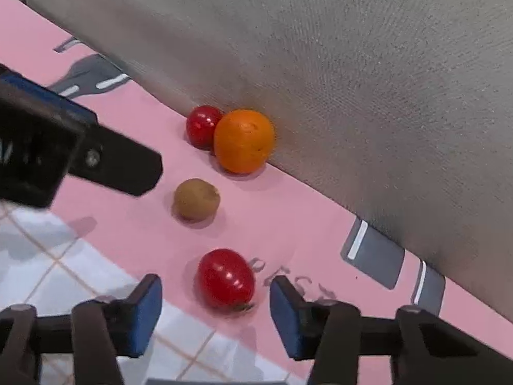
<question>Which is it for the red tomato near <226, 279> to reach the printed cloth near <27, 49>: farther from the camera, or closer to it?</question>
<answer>farther</answer>
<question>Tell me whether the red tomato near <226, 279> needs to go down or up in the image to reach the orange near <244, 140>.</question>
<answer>up</answer>
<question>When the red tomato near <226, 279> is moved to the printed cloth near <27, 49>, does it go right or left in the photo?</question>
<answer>left</answer>
